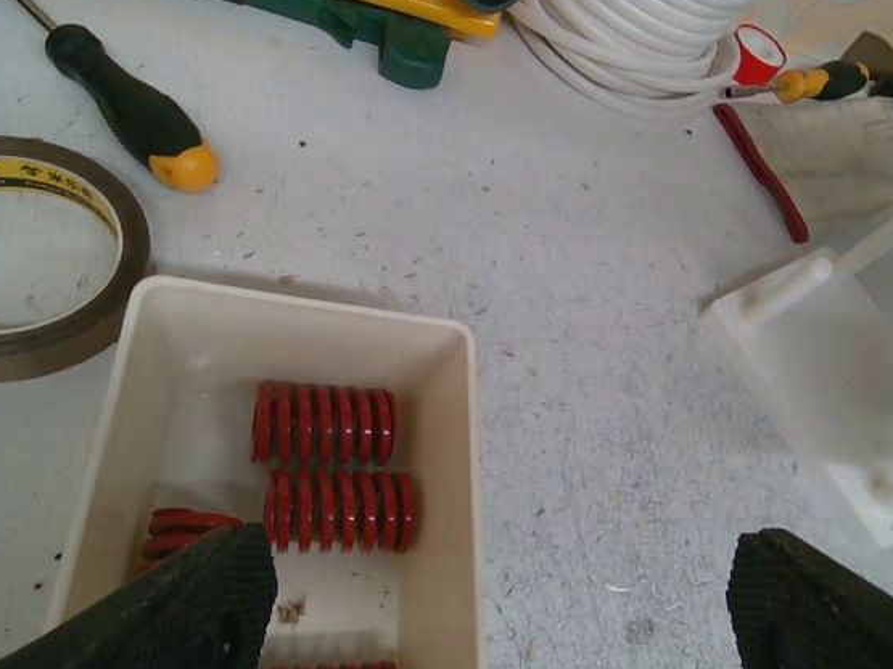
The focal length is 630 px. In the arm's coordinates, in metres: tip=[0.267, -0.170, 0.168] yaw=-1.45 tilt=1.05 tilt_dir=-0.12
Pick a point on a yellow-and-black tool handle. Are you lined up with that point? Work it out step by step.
Yellow-and-black tool handle: at (152, 127)
Where the gripper would land if lowered straight down: (341, 659)
Error right in the picture: about -0.114 m
Error up in the picture: about 0.198 m
Picture right, in the arm's axes = (cos(yaw), sin(yaw)) = (cos(-1.45), sin(-1.45)) = (0.121, -0.993)
Picture up, in the arm's axes = (-sin(yaw), cos(yaw)) = (0.993, 0.121)
Move = error right * picture right + error up * picture up = -0.114 * (0.121, -0.993) + 0.198 * (0.993, 0.121) = (0.183, 0.137) m
Goal = tip + move = (0.267, -0.170) + (0.183, 0.137) = (0.450, -0.033) m
Length of the move = sqrt(0.183^2 + 0.137^2) = 0.229 m
Lined up (within 0.02 m)? 0.229 >= 0.02, so no
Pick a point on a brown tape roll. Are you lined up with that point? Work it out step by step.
Brown tape roll: at (13, 164)
Where the gripper would land if lowered straight down: (341, 659)
Error right in the picture: about -0.157 m
Error up in the picture: about 0.169 m
Picture right, in the arm's axes = (cos(yaw), sin(yaw)) = (cos(-1.45), sin(-1.45)) = (0.121, -0.993)
Picture up, in the arm's axes = (-sin(yaw), cos(yaw)) = (0.993, 0.121)
Move = error right * picture right + error up * picture up = -0.157 * (0.121, -0.993) + 0.169 * (0.993, 0.121) = (0.149, 0.176) m
Goal = tip + move = (0.267, -0.170) + (0.149, 0.176) = (0.416, 0.006) m
Length of the move = sqrt(0.149^2 + 0.176^2) = 0.231 m
Lined up (within 0.02 m)? 0.231 >= 0.02, so no
